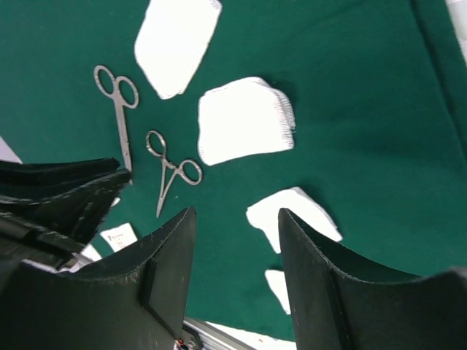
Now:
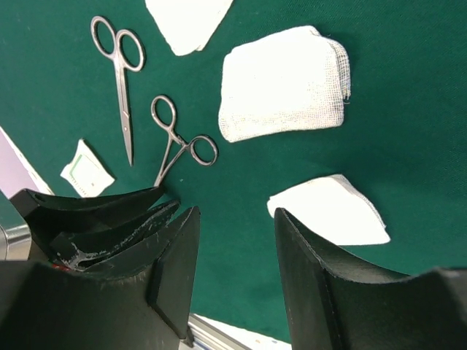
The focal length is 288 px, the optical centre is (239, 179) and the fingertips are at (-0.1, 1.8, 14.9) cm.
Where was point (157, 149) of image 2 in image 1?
[153, 173]
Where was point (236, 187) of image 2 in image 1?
[220, 201]
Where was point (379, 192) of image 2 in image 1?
[328, 200]
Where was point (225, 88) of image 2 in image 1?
[202, 123]
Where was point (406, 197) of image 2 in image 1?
[348, 202]
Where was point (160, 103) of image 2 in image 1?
[153, 137]
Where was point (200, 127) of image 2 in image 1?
[185, 153]
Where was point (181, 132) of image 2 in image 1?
[171, 158]
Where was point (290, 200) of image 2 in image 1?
[264, 209]
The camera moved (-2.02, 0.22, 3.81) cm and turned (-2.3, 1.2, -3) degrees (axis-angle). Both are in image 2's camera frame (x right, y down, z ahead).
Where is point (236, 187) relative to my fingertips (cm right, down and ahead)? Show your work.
In image 1: (220, 201)
Lens distortion: small
Corrected for the turn = (220, 201) rotated by (2.3, -1.2, 3) degrees = (213, 188)
Shift in x = 213 − 236 = -23 px
Pixels from centre = 213 − 239 = -26 px
Depth = (focal length × move right − pixels from centre × move ahead) / shift = (288 × (-2.02) − (-26) × 3.81) / (-23) = (-581.76 − (-99.06)) / (-23) = -482.7 / (-23) = 21.0 cm
Right of the camera = (x − centre x) × depth / focal length = (236 − 239) × 21.0 / 288 = -0.2 cm
Down from the camera = (y − centre y) × depth / focal length = (187 − 179) × 21.0 / 288 = 0.6 cm
Offset = (right, down, depth) − fingertips = (-0.2, 0.6, 21.0) − (-0.1, 1.8, 14.9) = (-0.1, -1.2, 6.1) cm
Between the fingers? no
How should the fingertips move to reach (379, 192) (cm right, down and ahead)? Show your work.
In image 1: (328, 200)
Lens distortion: small
Corrected for the turn = (328, 200) rotated by (2.3, -1.2, 3) degrees = (320, 193)
Shift in x = 320 − 379 = -59 px
Pixels from centre = 320 − 239 = 81 px
Depth = (focal length × move right − pixels from centre × move ahead) / shift = (288 × (-2.02) − 81 × 3.81) / (-59) = (-581.76 − 308.61) / (-59) = -890.37 / (-59) = 15.1 cm
Right of the camera = (x − centre x) × depth / focal length = (379 − 239) × 15.1 / 288 = 7.3 cm
Down from the camera = (y − centre y) × depth / focal length = (192 − 179) × 15.1 / 288 = 0.7 cm
Offset = (right, down, depth) − fingertips = (7.3, 0.7, 15.1) − (-0.1, 1.8, 14.9) = (7.4, -1.1, 0.2) cm
Between the fingers? no
